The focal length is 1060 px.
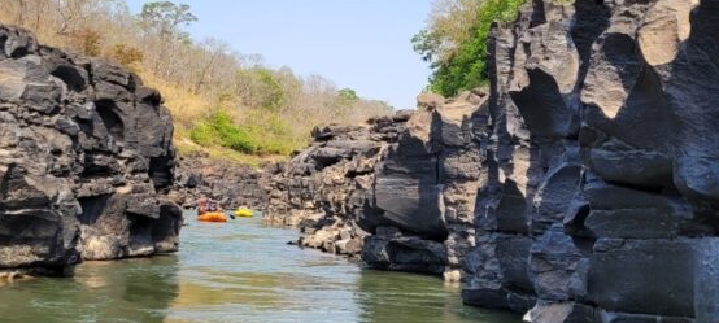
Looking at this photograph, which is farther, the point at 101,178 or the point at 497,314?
the point at 101,178

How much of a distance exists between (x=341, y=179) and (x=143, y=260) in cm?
848

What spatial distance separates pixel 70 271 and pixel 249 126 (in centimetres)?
5049

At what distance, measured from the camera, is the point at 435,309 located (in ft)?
49.1

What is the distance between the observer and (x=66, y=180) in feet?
59.7

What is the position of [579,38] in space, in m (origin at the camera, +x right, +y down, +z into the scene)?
(2.17, -1.21, 10.62)

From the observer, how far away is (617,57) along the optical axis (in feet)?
27.8

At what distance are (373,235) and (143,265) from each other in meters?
4.88

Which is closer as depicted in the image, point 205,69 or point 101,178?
point 101,178

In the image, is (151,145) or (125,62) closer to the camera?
(151,145)

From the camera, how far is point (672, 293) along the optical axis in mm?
7492

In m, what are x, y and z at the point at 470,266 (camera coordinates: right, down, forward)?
(1.63, 1.55, 15.63)

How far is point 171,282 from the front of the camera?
1739cm

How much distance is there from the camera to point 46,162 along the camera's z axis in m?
16.6

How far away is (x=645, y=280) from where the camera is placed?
25.4 feet

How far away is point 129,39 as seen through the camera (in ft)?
194

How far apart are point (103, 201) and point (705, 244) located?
1608 cm

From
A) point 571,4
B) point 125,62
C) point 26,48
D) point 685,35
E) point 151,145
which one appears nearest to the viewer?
point 685,35

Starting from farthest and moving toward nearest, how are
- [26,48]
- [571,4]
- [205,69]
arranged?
[205,69], [26,48], [571,4]

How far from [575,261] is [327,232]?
60.4 feet

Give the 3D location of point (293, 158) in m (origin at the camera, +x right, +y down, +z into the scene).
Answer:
(-2.66, -0.10, 42.89)

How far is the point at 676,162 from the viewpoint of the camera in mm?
7120

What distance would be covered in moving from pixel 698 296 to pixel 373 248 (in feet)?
50.7
